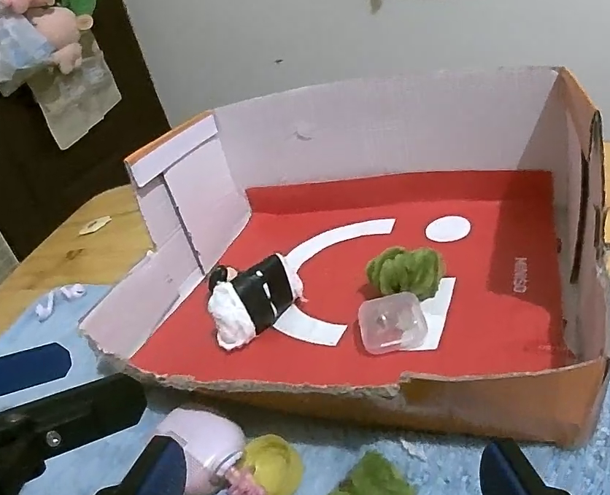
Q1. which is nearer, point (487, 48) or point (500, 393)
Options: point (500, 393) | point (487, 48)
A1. point (500, 393)

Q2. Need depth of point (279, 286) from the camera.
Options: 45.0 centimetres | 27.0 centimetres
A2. 27.0 centimetres

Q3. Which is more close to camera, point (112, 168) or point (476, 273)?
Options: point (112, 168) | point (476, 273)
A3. point (476, 273)

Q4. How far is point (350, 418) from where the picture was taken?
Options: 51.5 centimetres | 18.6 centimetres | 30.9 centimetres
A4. 18.6 centimetres

